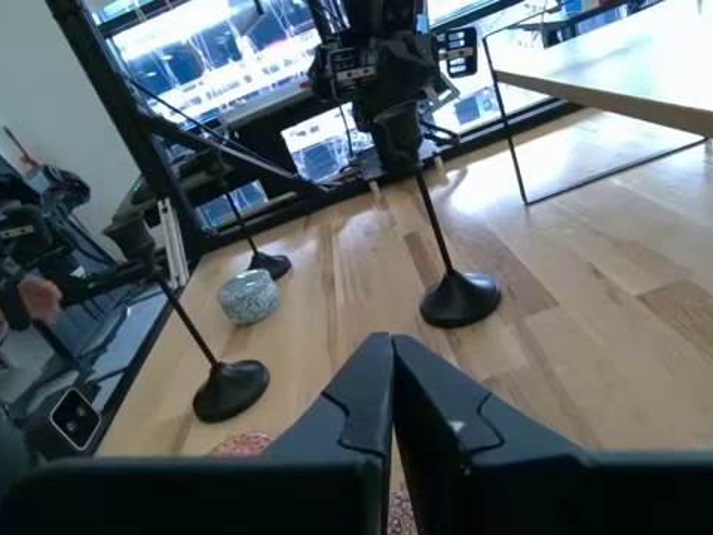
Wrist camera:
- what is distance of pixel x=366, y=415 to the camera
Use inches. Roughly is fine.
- 3 in
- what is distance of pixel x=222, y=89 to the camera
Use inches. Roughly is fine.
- 134 in
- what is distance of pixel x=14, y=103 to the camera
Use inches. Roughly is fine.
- 122 in
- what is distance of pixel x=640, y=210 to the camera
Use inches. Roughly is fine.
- 17 in
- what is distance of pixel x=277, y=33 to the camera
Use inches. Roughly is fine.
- 128 in
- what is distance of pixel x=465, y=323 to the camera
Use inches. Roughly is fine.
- 15 in
